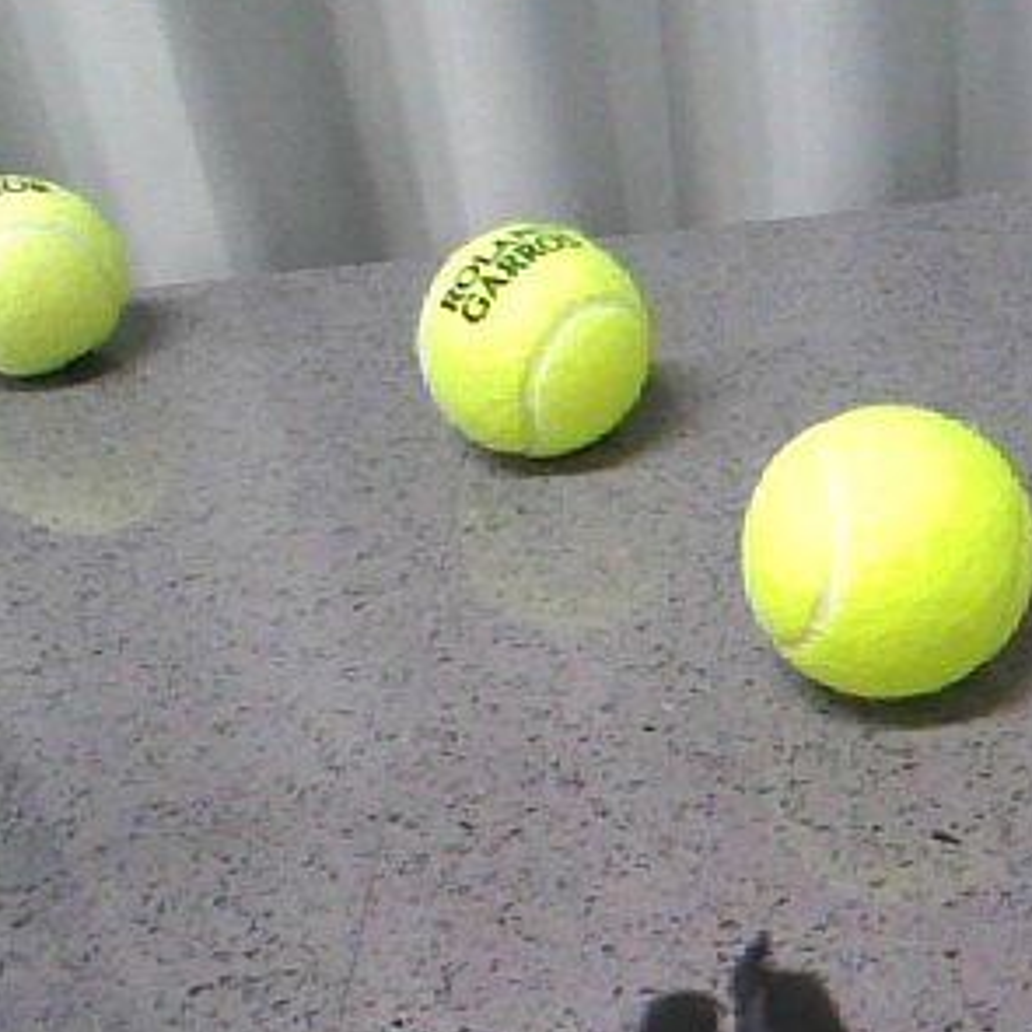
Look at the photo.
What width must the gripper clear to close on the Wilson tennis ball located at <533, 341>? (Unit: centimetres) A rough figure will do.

7cm

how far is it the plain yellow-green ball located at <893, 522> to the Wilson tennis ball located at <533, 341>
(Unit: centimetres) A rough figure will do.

15cm

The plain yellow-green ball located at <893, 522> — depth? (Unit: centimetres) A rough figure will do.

37cm

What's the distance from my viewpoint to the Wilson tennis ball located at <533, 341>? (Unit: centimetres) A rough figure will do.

48cm

